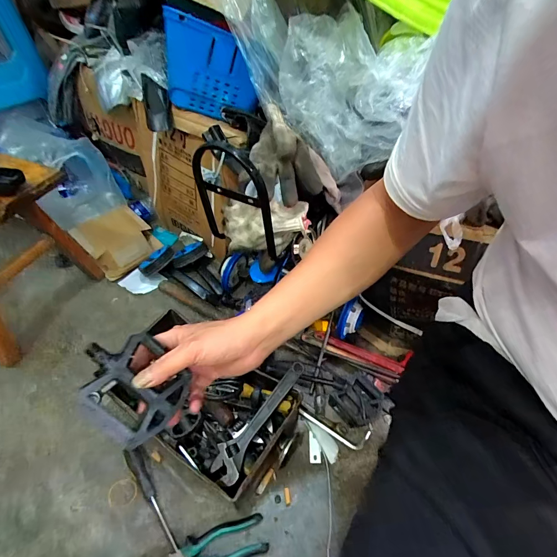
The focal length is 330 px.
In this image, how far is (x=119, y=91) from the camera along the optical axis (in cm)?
82.4

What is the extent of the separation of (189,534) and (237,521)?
0.271ft

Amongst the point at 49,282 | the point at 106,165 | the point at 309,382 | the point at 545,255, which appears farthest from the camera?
the point at 106,165

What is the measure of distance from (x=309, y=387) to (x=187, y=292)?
399 mm

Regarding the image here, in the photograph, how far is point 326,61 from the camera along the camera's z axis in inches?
21.47

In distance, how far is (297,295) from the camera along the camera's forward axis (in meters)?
0.380

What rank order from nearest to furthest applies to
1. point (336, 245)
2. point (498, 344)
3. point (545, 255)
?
1. point (545, 255)
2. point (498, 344)
3. point (336, 245)

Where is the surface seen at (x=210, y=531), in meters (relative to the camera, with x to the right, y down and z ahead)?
(-0.115, 0.429, 0.566)

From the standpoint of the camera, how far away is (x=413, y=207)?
0.927ft

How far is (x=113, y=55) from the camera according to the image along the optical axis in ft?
2.820

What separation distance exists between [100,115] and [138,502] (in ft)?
3.260

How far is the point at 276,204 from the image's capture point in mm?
575

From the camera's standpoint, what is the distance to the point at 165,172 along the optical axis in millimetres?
856

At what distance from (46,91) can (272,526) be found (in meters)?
1.187

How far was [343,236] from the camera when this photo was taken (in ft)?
1.240

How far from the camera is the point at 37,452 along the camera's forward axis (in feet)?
2.106

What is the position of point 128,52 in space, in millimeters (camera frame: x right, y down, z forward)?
(-333, -501, 742)

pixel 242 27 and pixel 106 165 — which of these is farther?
pixel 106 165

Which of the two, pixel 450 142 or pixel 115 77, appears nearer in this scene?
pixel 450 142

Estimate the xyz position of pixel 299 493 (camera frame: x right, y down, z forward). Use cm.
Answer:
(3.8, 39.5, 61.4)

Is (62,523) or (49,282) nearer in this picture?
(62,523)

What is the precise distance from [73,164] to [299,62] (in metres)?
0.729

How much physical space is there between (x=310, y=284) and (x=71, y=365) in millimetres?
632
